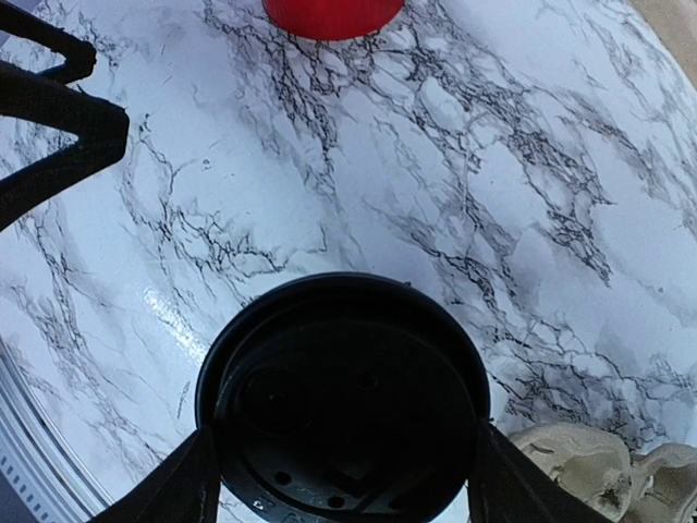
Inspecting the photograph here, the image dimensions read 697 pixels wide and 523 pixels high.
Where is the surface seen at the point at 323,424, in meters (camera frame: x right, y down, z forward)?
(-0.004, 0.042, 0.088)

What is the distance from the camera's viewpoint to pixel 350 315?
0.090 metres

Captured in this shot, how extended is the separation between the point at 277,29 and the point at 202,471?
0.847 ft

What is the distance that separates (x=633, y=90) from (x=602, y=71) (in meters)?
0.032

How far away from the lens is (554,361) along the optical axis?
21.0cm

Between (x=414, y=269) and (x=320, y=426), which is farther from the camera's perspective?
(x=414, y=269)

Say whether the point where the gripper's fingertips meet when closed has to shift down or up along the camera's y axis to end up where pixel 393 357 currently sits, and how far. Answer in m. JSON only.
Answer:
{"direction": "up", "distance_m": 0.028}

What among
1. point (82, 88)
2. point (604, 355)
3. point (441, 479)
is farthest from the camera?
point (82, 88)

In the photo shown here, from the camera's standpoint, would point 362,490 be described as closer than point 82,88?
Yes

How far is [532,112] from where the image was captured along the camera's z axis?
21.8cm

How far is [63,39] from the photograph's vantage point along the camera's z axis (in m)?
0.120

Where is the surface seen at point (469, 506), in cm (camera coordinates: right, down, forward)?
(3.7, 7.0, 8.7)

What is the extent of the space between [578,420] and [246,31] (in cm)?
35.7

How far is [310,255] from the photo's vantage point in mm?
218

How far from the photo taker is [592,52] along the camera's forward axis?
0.716 feet

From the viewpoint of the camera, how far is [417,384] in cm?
8.7

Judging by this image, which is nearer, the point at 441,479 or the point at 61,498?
the point at 441,479

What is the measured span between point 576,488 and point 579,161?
221mm

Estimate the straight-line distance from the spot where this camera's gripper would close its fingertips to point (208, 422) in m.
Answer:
0.039

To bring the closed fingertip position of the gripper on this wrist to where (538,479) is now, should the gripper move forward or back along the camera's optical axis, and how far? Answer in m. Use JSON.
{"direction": "back", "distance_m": 0.031}

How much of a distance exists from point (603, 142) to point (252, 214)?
24.8 cm

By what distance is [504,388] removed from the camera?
0.210m

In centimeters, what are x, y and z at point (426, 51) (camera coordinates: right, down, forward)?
(5.8, -13.8, 22.2)

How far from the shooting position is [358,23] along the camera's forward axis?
0.688ft

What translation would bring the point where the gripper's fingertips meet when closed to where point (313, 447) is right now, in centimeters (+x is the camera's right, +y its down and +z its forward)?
(-0.8, -0.3, -0.5)

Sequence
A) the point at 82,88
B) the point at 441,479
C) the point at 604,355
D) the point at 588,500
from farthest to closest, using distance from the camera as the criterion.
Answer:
1. the point at 82,88
2. the point at 604,355
3. the point at 588,500
4. the point at 441,479

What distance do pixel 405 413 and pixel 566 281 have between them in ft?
0.595
